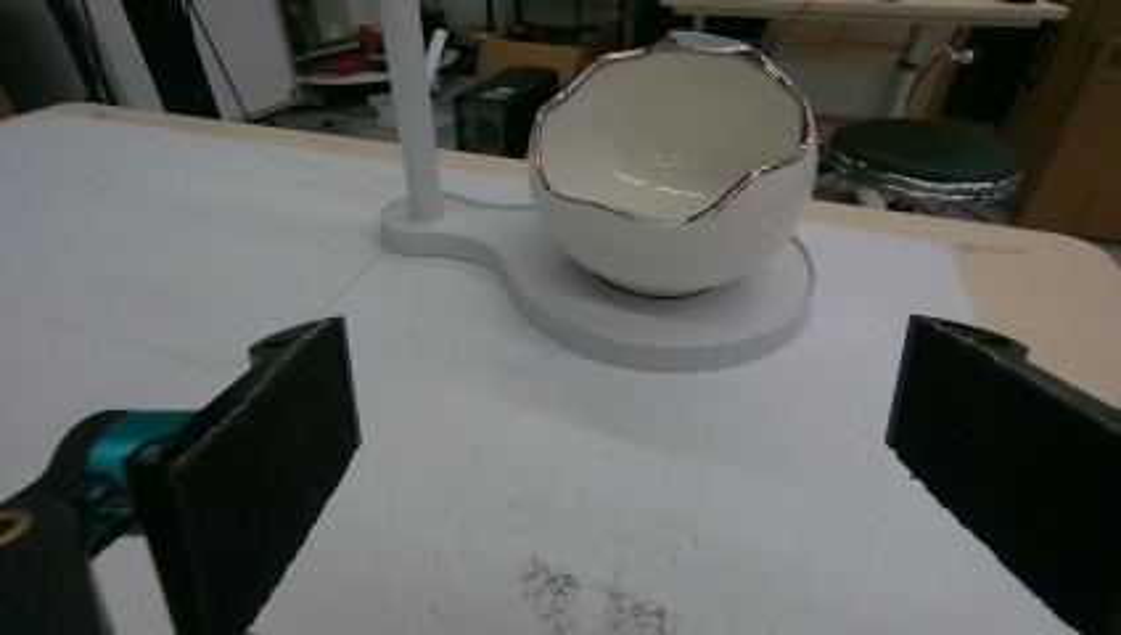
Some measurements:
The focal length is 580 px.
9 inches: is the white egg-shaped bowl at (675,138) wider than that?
No.

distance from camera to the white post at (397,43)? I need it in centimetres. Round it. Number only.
29

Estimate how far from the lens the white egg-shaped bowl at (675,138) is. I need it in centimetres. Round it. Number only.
31

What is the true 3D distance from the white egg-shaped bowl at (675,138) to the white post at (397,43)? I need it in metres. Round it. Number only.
0.15

